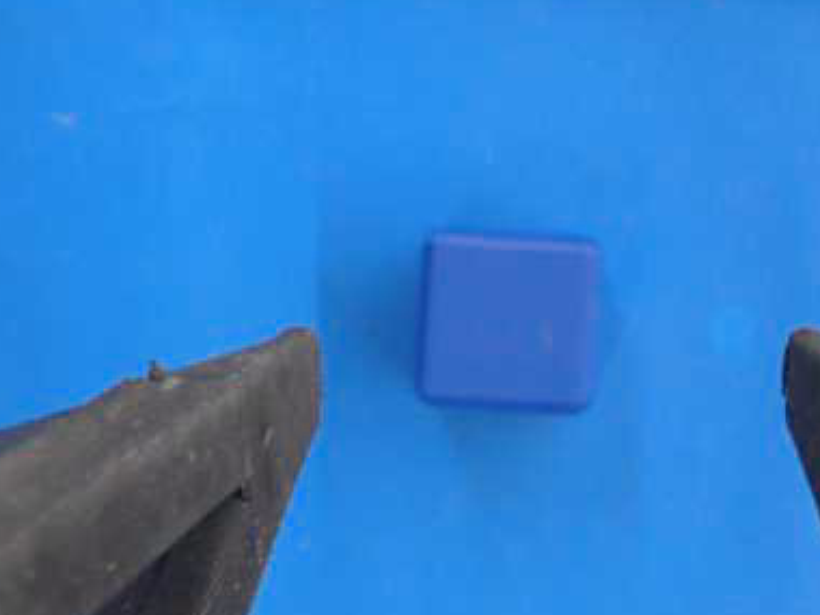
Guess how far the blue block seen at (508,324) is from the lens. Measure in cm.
The camera is 31.0 centimeters from the blue block seen at (508,324).
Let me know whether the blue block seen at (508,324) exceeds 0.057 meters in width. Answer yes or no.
no
